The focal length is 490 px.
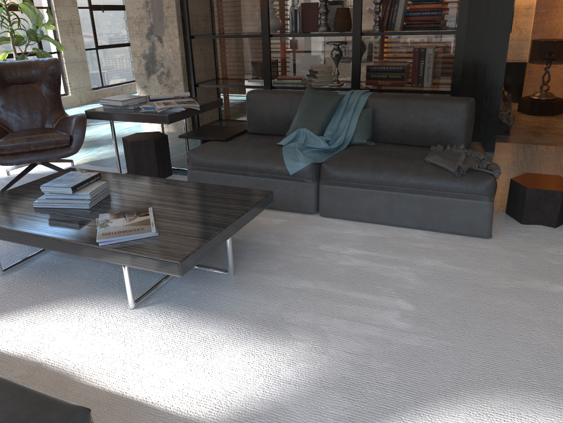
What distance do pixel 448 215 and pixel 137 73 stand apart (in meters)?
4.17

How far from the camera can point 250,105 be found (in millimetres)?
3736

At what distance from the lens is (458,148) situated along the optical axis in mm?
3048

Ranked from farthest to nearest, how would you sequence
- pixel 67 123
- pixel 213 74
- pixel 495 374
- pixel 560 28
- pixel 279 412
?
pixel 560 28, pixel 213 74, pixel 67 123, pixel 495 374, pixel 279 412

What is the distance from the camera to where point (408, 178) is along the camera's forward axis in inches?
112

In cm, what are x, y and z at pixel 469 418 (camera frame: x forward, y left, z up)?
(155, -60, -66)

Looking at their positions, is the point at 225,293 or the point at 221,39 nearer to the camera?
the point at 225,293

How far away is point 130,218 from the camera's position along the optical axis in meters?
2.33

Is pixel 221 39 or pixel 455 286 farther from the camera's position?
pixel 221 39

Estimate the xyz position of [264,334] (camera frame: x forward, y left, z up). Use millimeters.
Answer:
(2004, 71, -505)

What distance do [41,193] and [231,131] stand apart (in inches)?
58.9

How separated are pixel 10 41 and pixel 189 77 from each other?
7.00 ft

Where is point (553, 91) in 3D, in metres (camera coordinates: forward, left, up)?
(8.94, -5.00, 2.19)

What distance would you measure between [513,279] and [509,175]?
1.74 metres

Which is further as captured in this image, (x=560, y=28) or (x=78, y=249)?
(x=560, y=28)

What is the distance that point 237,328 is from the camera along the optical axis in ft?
6.72

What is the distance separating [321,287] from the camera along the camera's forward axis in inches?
91.9

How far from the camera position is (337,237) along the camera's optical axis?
2.85 metres

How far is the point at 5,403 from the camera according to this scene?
1167 mm

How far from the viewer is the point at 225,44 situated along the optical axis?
5809 millimetres

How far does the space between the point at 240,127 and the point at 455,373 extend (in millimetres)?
2694

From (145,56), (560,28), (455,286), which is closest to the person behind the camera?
(455,286)

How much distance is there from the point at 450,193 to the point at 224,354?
161 centimetres
